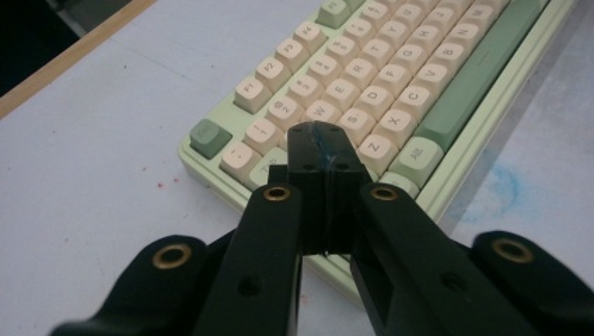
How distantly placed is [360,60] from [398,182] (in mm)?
83

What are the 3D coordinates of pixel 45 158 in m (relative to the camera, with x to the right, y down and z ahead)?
(-0.214, -0.007, 0.257)

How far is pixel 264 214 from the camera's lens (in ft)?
0.229

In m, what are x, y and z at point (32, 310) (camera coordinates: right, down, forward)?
(-0.158, 0.086, 0.181)

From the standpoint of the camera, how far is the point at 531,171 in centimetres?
15.4

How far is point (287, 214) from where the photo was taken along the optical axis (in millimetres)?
69

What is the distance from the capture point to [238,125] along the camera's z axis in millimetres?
182

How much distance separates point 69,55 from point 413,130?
43.7 centimetres

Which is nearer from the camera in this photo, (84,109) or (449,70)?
(449,70)

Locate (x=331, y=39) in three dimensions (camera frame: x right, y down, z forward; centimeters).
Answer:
(2.4, -8.5, 20.2)

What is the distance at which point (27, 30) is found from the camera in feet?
4.133

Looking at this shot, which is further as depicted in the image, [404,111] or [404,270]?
[404,111]

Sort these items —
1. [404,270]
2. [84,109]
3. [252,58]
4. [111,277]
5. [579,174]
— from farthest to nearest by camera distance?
[84,109], [252,58], [111,277], [579,174], [404,270]

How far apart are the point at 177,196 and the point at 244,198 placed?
6.8cm

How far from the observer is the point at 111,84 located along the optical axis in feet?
0.965

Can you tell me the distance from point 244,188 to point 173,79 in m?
0.169

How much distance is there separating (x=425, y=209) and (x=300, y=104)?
0.288 ft

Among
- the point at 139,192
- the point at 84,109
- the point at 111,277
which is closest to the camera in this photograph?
the point at 111,277

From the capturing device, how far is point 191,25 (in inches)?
12.44

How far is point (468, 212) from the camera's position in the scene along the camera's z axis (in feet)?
0.496

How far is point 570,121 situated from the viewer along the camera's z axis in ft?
0.533

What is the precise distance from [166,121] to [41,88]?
0.730ft

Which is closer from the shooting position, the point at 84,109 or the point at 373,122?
the point at 373,122
